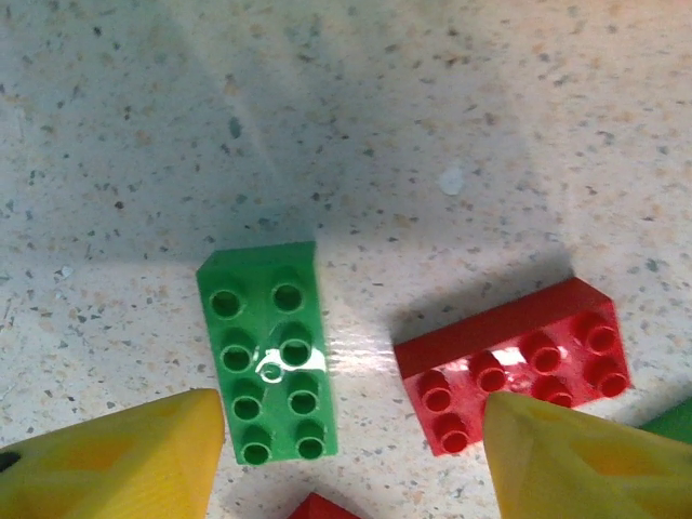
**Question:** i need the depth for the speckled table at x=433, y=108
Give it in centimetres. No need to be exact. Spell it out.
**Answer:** Twelve centimetres

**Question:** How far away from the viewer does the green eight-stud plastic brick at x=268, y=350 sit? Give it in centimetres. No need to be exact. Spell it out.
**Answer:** Twelve centimetres

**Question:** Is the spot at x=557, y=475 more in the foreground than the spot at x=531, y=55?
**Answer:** Yes

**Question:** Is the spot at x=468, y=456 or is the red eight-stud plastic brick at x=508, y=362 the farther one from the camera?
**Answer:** The spot at x=468, y=456

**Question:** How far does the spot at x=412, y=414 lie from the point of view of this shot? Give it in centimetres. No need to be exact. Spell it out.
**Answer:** Fifteen centimetres

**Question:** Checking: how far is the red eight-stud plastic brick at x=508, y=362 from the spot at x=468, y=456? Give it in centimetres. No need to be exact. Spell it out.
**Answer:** Five centimetres

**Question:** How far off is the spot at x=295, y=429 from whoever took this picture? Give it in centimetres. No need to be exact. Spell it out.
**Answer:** Thirteen centimetres

